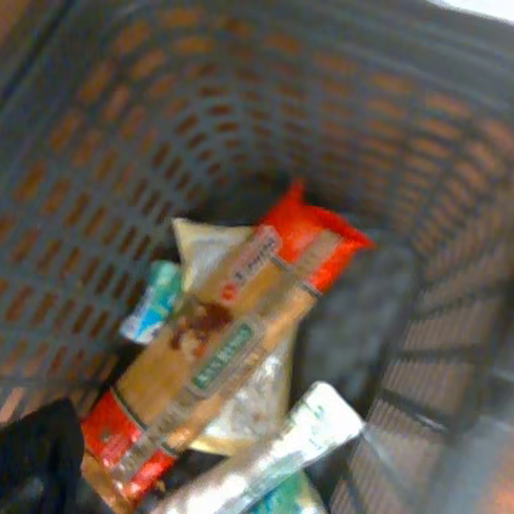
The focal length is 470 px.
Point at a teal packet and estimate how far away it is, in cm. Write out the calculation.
Position in the image: (144, 321)
Edges: (135, 341), (173, 264)
Span in the image = √((173 − 135)² + (341 − 264)²) = 86 px
Real span ≈ 7.3 cm
Distance from the camera = focal length × real span ÷ span in the image = 470 × 7.3 ÷ 86 = 39.9 cm
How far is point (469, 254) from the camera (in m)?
0.304
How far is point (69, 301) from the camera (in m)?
0.341
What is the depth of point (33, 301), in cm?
30.8
